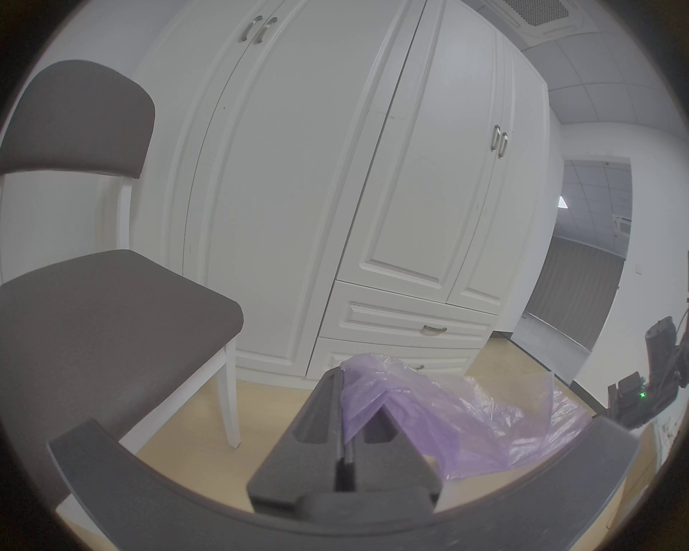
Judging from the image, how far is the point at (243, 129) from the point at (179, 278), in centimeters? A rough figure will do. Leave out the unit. 34
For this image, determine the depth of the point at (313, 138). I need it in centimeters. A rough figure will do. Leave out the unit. 36
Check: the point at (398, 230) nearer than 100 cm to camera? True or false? true
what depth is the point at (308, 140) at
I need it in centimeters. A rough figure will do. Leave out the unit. 36
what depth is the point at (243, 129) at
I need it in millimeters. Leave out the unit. 316
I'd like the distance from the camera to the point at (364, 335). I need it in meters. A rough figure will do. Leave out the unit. 0.56
